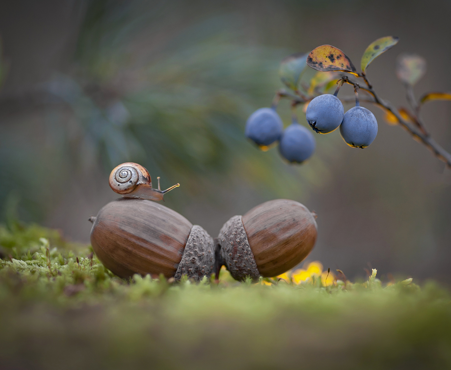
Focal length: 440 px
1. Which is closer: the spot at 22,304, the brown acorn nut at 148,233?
the spot at 22,304
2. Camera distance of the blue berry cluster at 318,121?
approx. 0.097 m
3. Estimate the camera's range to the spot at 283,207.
approx. 0.110 m
